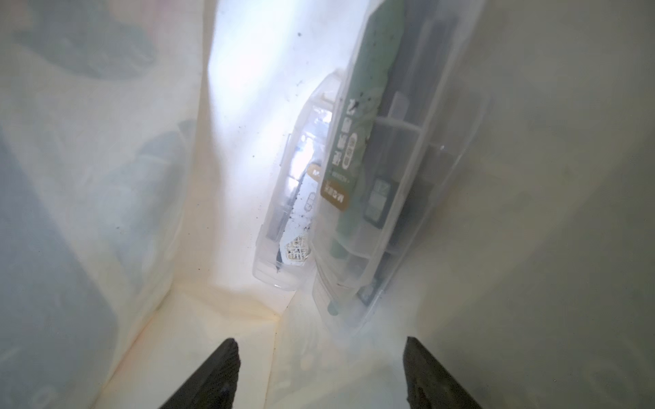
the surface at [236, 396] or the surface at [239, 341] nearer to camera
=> surface at [236, 396]
